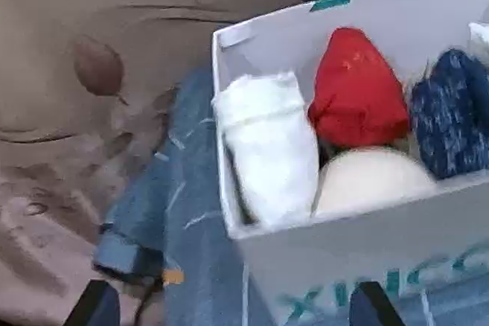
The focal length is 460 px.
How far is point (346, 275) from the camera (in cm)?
26.4
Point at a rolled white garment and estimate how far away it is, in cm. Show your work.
Location: (267, 143)
Endpoints: (231, 162), (315, 135)
Span in pixels = sqrt((315 - 231)^2 + (162 - 135)^2) = 88 px
Physical span ≈ 5.3 cm
Depth = focal length * physical span / span in pixels = 460 * 5.3 / 88 = 27.7 cm
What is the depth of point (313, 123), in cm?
29.0
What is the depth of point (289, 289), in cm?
27.1
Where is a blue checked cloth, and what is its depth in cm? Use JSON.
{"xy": [478, 313], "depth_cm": 25.9}
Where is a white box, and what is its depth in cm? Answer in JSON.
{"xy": [432, 239], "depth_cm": 24.3}
